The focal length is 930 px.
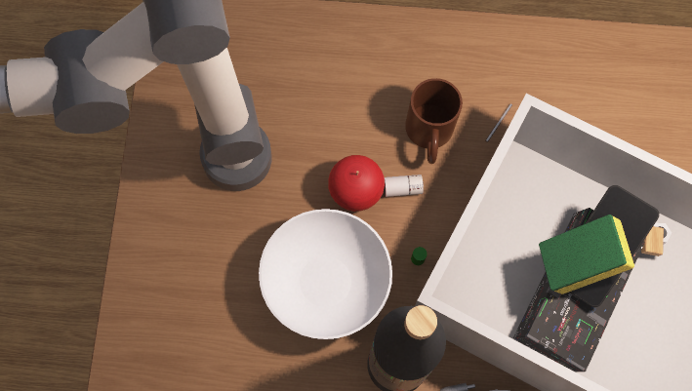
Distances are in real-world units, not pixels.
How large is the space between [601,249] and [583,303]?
9.9cm

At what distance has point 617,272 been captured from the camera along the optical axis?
108.3cm

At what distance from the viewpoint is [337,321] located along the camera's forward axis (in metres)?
1.17

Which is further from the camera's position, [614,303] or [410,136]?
[410,136]

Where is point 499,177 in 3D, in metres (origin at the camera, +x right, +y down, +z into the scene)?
(0.206, -0.024, 1.249)

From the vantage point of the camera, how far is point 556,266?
3.642 feet

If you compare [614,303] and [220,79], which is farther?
[614,303]

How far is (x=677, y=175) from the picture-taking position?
3.713ft

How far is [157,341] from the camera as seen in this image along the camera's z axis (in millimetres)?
1172

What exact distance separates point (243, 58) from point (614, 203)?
1.766ft

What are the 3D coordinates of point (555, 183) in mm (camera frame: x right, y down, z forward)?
(282, -16, 1249)

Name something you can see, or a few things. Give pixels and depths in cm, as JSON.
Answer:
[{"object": "sponge", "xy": [586, 254], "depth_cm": 109.0}, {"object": "block", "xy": [654, 242], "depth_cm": 119.7}, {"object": "mug", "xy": [432, 108], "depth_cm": 127.8}, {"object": "battery", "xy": [403, 185], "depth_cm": 121.9}]

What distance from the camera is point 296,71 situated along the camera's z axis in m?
1.29

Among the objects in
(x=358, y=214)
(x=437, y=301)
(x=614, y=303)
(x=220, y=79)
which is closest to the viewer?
(x=220, y=79)

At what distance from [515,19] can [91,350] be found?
118.8 cm

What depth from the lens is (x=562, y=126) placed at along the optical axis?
116.2cm

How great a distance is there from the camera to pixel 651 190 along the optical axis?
1.19 metres

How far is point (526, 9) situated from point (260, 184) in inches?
49.44
